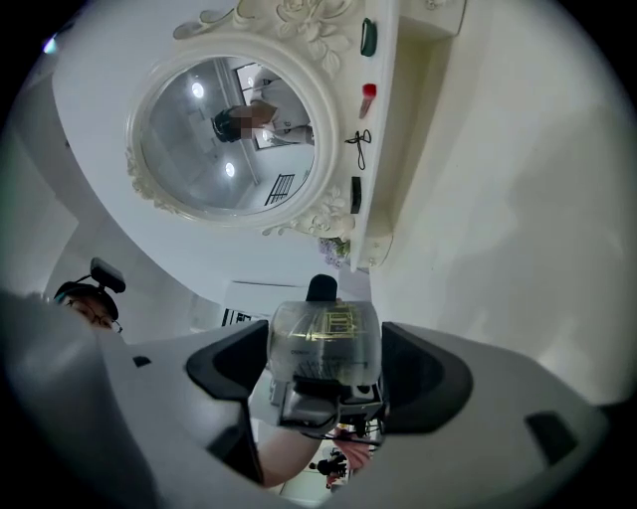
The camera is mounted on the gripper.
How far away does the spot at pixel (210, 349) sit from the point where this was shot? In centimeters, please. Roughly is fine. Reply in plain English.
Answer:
Along the camera's viewing axis, the spot at pixel (210, 349) is 5 cm out.
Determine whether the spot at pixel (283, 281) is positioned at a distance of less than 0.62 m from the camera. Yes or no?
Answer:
no
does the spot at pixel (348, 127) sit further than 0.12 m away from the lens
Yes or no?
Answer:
yes
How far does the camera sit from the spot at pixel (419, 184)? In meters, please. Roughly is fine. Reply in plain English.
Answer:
The spot at pixel (419, 184) appears at a camera distance of 0.21 m.
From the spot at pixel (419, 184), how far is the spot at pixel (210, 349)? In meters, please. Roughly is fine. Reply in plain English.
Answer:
As the crow flies, the spot at pixel (419, 184) to the spot at pixel (210, 349) is 0.31 m.
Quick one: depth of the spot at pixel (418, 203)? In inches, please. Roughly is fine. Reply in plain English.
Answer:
The distance between the lens and the spot at pixel (418, 203) is 9 in.
